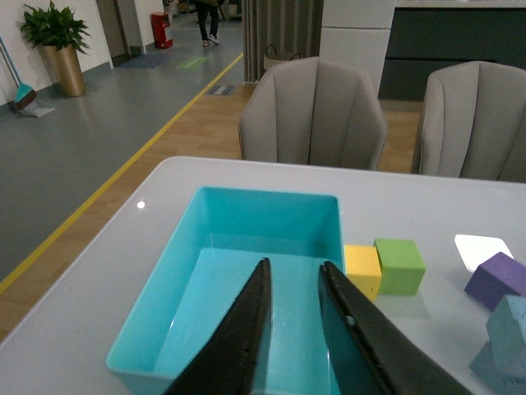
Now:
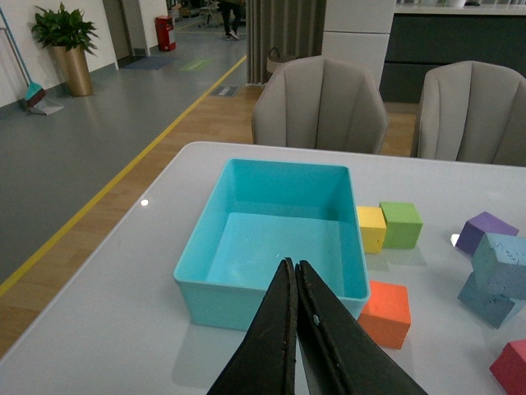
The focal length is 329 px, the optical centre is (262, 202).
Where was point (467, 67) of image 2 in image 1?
[474, 69]
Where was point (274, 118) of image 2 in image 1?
[262, 127]
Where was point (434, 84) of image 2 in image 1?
[438, 88]
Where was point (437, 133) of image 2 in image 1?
[442, 143]
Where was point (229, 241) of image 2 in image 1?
[198, 286]
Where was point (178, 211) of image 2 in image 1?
[144, 244]
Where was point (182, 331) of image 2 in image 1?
out of view
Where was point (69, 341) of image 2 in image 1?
out of view
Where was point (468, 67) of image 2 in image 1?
[475, 68]
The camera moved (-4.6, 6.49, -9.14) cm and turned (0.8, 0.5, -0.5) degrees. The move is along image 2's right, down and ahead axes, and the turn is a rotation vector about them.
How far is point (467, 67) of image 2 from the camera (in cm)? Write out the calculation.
Match in image 1: (474, 69)
Lens distortion: small
Corrected for the turn = (474, 69) rotated by (-0.8, -0.5, 0.5) degrees = (470, 77)
Disparity in y = 77 - 67 = 10 px
Pixels from centre = 77 - 202 = -125 px
Depth = (focal length × move down - pixels from centre × move ahead) / disparity = (329 × 6.49 - (-125) × (-9.14)) / 10 = (2135.21 - 1142.5) / 10 = 992.71 / 10 = 99.3 cm
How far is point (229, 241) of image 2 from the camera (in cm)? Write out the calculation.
Match in image 1: (198, 286)
Lens distortion: small
Corrected for the turn = (198, 286) rotated by (-0.8, -0.5, 0.5) degrees = (194, 290)
Disparity in y = 290 - 241 = 49 px
Pixels from centre = 290 - 202 = 88 px
Depth = (focal length × move down - pixels from centre × move ahead) / disparity = (329 × 6.49 - 88 × (-9.14)) / 49 = (2135.21 - (-804.32)) / 49 = 2939.53 / 49 = 60.0 cm
